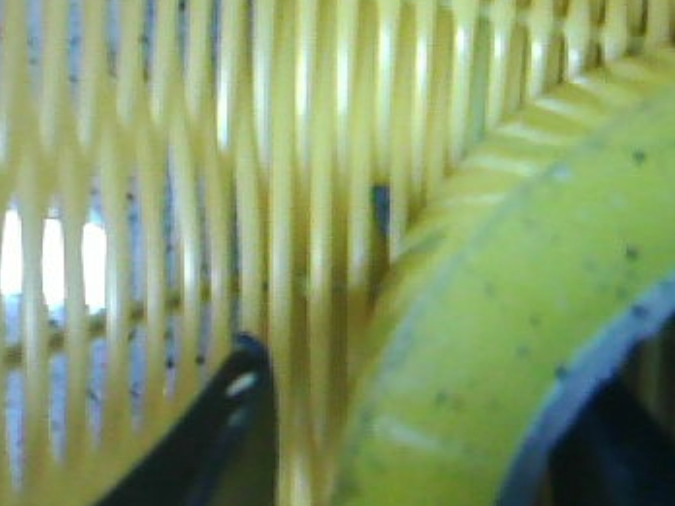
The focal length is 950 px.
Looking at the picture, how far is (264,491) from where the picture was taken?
11.0cm

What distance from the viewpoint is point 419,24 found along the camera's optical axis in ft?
0.43

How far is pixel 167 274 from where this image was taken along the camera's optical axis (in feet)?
0.43

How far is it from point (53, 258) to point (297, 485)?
51mm

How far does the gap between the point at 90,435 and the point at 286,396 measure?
0.03 metres

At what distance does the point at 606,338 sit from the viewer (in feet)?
0.29

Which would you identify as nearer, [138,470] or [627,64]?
[138,470]

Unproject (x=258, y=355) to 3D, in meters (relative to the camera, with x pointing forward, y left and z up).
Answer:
(0.114, 0.009, -0.012)

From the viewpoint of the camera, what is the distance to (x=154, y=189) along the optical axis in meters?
0.13

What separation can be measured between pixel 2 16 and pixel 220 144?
1.33 inches

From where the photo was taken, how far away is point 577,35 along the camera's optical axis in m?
0.13

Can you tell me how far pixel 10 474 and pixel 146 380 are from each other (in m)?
0.02

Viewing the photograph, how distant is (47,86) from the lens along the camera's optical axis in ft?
0.37

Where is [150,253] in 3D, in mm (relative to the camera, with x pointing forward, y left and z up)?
(128, 25, 0)

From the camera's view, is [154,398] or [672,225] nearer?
[672,225]

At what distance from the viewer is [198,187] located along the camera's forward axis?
13.1 centimetres

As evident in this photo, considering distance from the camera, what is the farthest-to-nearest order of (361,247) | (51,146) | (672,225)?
(361,247)
(51,146)
(672,225)

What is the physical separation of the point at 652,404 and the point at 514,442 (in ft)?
0.19

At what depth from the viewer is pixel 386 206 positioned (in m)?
0.14

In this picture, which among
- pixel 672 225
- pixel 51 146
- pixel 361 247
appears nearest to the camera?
pixel 672 225

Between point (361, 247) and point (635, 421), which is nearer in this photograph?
point (635, 421)

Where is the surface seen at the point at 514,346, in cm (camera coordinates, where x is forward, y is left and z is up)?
(8.9, -1.6, -0.9)
